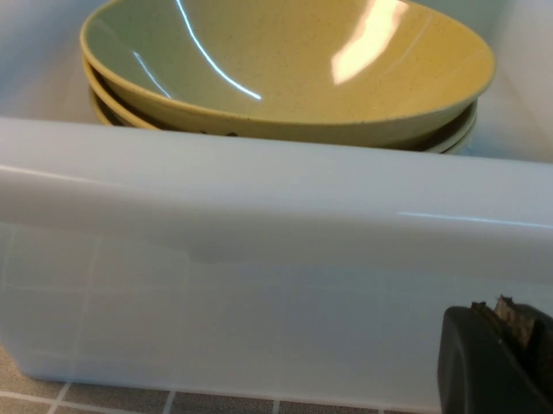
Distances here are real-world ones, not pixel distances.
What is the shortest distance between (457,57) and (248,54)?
14.4 cm

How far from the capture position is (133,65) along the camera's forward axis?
318 mm

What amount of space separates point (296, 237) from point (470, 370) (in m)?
0.058

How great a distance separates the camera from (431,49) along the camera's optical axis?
339 mm

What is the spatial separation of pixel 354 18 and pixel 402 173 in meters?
0.263

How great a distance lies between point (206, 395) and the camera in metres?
0.242

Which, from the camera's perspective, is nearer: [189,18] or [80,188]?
[80,188]

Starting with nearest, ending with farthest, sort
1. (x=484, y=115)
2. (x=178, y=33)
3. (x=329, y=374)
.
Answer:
1. (x=329, y=374)
2. (x=178, y=33)
3. (x=484, y=115)

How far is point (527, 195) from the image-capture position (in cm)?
13.7

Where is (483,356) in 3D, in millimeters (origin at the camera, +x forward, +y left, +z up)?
(93, -37, -27)

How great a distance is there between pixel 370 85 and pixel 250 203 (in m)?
0.257

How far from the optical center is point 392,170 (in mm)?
142

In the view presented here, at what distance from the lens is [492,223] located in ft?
0.428

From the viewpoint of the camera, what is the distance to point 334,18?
37.4 centimetres

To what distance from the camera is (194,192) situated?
0.446 ft

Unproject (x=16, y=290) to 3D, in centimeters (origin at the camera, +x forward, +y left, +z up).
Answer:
(19.0, 9.3, -3.0)

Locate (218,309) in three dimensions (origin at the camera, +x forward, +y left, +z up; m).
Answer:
(0.188, 0.021, -0.037)

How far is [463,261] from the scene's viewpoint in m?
0.136

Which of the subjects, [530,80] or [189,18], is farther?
[530,80]

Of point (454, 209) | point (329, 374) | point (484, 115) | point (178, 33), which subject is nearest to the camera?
point (454, 209)

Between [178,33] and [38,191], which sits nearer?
[38,191]

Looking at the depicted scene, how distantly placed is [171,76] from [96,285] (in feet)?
0.652

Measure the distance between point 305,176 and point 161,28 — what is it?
242mm
